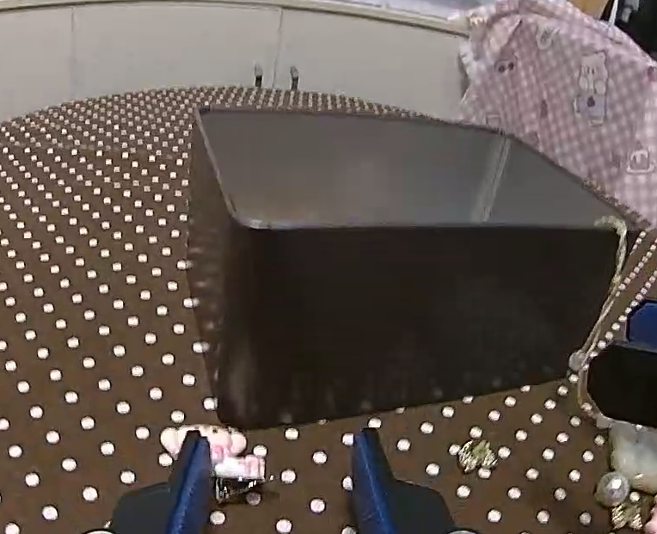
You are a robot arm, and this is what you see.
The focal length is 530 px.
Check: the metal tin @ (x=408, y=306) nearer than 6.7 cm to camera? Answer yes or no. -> no
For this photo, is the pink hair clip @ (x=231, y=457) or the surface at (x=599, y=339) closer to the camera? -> the pink hair clip @ (x=231, y=457)
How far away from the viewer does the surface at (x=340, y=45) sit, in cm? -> 95.7 cm
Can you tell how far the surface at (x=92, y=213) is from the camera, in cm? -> 23.8 cm
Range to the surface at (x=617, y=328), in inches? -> 9.2 in
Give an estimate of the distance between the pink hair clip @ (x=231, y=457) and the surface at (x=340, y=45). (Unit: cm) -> 95.6 cm
